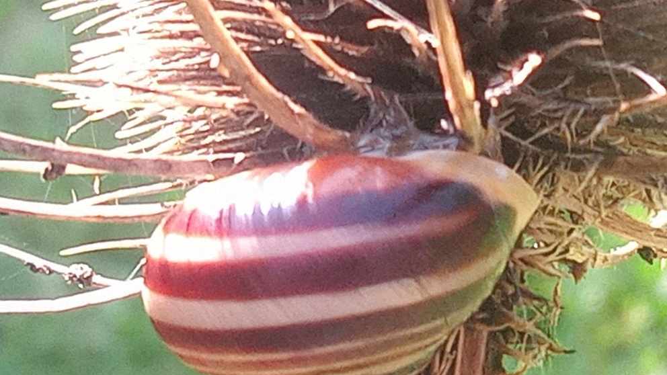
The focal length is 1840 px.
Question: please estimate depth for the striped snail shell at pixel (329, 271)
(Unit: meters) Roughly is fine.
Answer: approximately 0.10 meters

